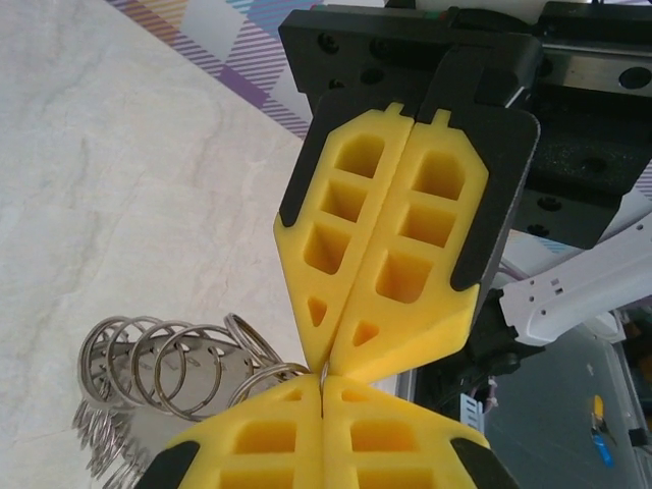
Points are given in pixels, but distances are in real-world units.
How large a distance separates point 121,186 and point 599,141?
0.44 metres

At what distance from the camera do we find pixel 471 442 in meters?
0.06

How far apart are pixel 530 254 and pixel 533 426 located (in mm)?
335

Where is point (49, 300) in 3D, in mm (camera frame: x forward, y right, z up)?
(343, -234, -47)

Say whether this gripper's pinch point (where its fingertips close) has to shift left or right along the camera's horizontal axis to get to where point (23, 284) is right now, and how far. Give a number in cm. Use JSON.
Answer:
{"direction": "left", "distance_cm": 25.4}

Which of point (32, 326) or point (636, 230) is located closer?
point (32, 326)

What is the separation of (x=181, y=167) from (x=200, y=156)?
35mm

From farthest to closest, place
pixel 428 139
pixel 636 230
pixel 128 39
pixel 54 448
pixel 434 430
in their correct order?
pixel 128 39 → pixel 636 230 → pixel 54 448 → pixel 428 139 → pixel 434 430

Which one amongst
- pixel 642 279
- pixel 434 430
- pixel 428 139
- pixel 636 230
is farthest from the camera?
pixel 636 230

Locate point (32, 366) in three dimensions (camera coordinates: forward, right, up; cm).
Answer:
(31.3, -22.8, -9.5)

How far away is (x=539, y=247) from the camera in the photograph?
0.77 m

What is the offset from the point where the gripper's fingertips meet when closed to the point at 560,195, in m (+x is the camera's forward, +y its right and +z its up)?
(0.023, 0.069, 0.050)

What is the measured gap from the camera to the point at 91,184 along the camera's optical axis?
41.7cm

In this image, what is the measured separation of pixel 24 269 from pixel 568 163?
1.325ft

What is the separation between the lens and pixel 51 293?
1.134ft

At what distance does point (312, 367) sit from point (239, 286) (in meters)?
0.37

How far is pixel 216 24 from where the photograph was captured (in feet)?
2.07

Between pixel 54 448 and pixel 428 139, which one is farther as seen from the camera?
pixel 54 448

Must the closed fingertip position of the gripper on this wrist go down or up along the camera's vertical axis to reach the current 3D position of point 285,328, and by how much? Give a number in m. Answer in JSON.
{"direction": "down", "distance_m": 0.059}

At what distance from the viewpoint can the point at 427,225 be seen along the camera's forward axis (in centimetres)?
8.9

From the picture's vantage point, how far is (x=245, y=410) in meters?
0.07

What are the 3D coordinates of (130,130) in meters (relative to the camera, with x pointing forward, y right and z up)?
(0.479, -0.228, 0.139)

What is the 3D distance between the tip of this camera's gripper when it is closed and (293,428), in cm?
2.4

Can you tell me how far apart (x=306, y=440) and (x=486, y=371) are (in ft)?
1.54

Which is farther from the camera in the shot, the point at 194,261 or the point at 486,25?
the point at 194,261

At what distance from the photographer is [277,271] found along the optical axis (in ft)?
1.61

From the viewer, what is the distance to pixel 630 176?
10.4 centimetres
